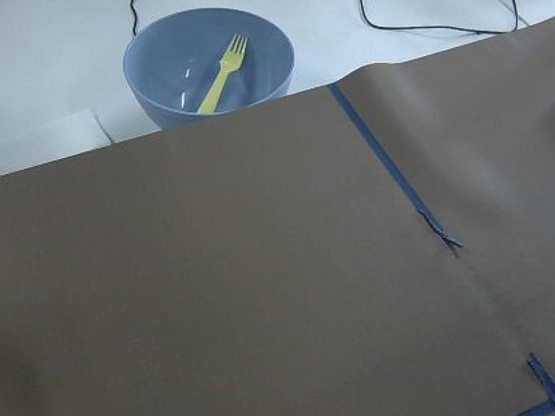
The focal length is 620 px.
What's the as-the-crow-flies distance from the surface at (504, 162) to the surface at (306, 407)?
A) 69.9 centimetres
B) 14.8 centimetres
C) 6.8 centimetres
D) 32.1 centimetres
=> D)
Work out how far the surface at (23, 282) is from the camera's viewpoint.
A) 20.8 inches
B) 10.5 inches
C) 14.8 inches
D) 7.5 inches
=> A)
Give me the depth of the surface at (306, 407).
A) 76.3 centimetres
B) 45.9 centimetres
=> B)
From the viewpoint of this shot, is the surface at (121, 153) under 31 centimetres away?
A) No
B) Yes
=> A)
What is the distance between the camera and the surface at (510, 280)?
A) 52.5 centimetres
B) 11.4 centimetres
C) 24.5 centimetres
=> A)
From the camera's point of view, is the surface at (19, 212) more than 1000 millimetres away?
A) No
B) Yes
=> A)
